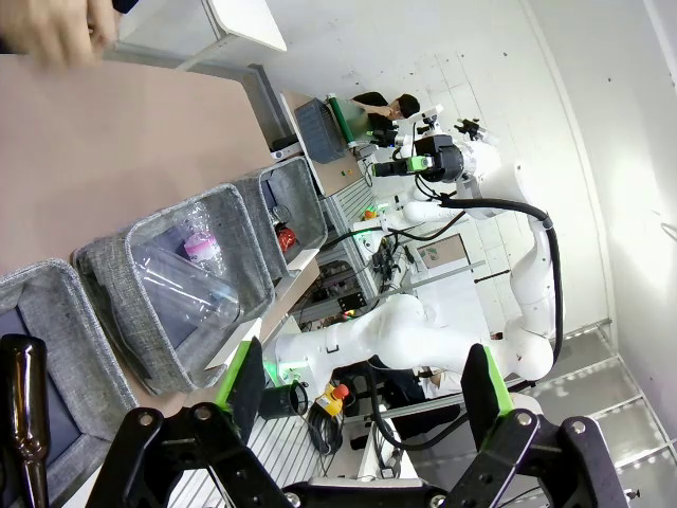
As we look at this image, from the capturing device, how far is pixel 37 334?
1.024ft

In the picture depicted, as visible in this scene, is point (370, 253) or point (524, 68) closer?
point (370, 253)

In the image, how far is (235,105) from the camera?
92.6 cm

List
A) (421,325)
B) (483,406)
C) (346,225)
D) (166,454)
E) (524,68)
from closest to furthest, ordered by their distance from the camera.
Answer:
1. (166,454)
2. (483,406)
3. (421,325)
4. (346,225)
5. (524,68)

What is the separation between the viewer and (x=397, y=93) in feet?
9.394

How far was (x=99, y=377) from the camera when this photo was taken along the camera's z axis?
0.339 m

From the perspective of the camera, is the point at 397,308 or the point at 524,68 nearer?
the point at 397,308

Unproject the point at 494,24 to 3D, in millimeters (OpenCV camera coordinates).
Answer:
(1233, -1854, 2460)

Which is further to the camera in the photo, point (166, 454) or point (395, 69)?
point (395, 69)

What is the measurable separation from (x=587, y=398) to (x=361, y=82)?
322.0cm

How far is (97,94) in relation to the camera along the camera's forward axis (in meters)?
0.496

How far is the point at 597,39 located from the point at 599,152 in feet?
3.004

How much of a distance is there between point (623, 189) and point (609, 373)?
1.592m

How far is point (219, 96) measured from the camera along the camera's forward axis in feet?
2.820

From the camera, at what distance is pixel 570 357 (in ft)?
9.913

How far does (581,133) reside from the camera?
8.451ft

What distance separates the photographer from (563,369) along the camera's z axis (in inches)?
116.12

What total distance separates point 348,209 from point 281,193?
1.156m

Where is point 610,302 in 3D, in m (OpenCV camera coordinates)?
(2.484, 0.387, 2.869)

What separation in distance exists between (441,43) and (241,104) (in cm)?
236.0

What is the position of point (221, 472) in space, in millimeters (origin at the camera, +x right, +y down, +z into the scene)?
(-28, 51, 80)

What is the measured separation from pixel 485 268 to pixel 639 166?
5.295 feet

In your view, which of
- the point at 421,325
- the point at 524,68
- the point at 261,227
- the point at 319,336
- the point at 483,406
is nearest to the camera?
the point at 483,406
